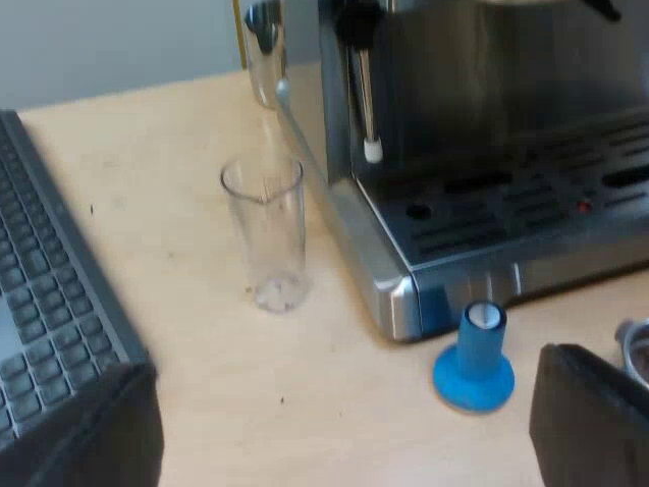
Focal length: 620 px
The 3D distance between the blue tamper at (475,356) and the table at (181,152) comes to 0.381 m.
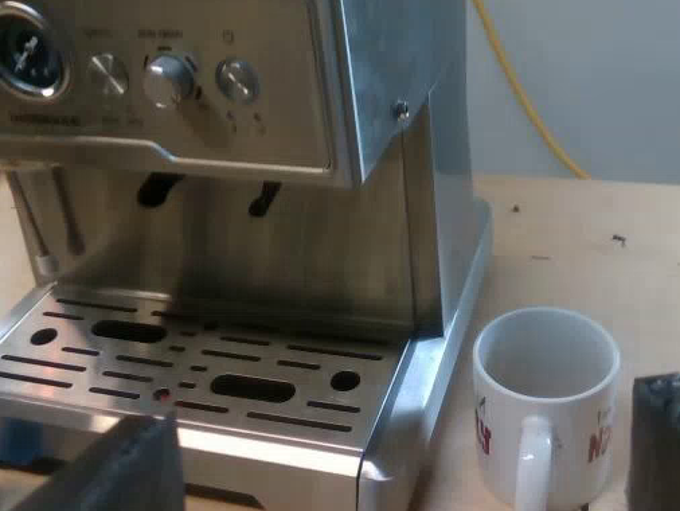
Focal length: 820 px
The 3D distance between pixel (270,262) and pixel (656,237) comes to 0.353 m.
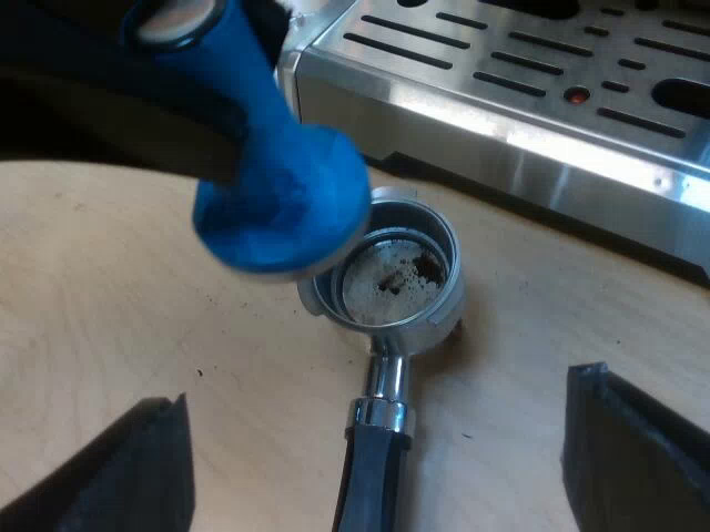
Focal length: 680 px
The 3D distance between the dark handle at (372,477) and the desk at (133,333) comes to 0.163 m.
